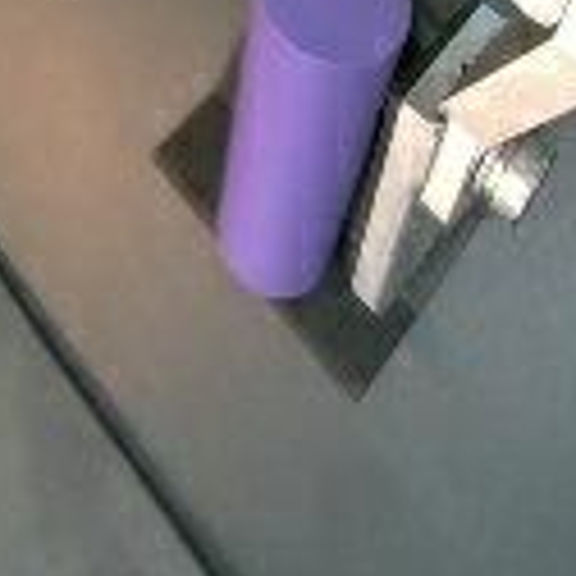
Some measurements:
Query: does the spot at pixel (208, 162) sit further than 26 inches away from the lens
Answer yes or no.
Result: no
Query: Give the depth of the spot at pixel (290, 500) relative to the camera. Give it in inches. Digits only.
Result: 14.0
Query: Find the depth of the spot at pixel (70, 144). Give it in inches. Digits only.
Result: 14.7
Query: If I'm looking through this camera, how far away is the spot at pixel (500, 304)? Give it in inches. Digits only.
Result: 12.0
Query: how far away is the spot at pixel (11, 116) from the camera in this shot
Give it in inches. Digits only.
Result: 15.1
